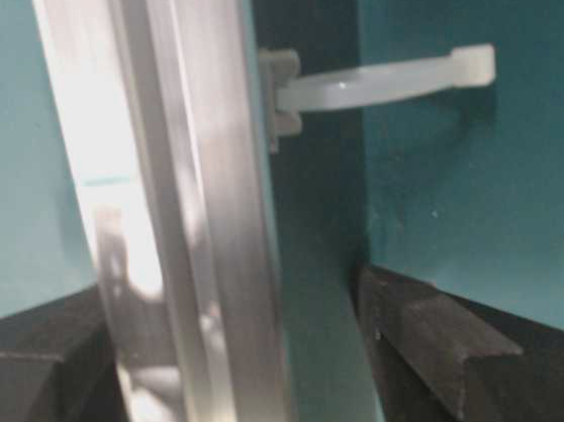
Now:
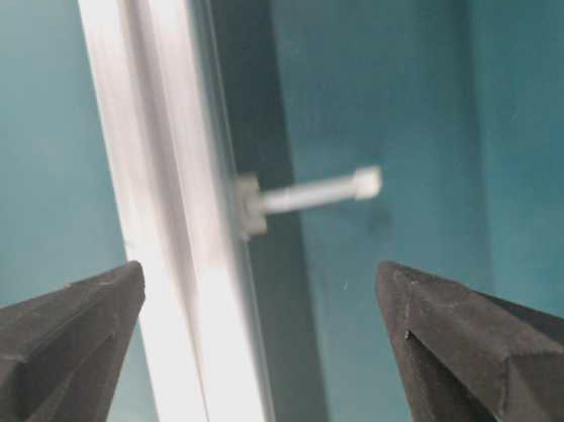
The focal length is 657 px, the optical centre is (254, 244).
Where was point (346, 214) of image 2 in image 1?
[434, 111]
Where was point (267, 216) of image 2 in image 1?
[305, 116]
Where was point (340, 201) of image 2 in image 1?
[427, 89]
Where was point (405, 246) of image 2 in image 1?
[521, 162]
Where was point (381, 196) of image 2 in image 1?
[494, 82]
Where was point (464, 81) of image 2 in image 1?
out of view
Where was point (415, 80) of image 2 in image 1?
out of view
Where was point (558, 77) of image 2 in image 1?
out of view
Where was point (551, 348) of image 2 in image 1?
on the gripper
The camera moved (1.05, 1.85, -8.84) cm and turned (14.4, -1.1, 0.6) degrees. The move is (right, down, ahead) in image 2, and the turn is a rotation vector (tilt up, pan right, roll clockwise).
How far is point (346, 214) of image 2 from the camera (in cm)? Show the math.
In image 1: (434, 111)
Lens distortion: small
Corrected for the turn = (434, 111) rotated by (-14.4, 1.1, -0.6) degrees = (444, 276)
Parallax in x = 444 - 346 = 98 px
Pixels from centre = 444 - 254 = 190 px
Depth = (focal length * move right - pixels from centre * move ahead) / parallax = (657 * 1.05 - 190 * (-8.84)) / 98 = (689.85 - (-1679.6)) / 98 = 2369.45 / 98 = 24.2 cm
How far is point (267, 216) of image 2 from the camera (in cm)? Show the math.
In image 1: (305, 116)
Lens distortion: small
Corrected for the turn = (305, 116) rotated by (-14.4, 1.1, -0.6) degrees = (316, 282)
Parallax in y = 282 - 216 = 66 px
Pixels from centre = 282 - 244 = 38 px
Depth = (focal length * move down - pixels from centre * move ahead) / parallax = (657 * 1.85 - 38 * (-8.84)) / 66 = (1215.45 - (-335.92)) / 66 = 1551.37 / 66 = 23.5 cm
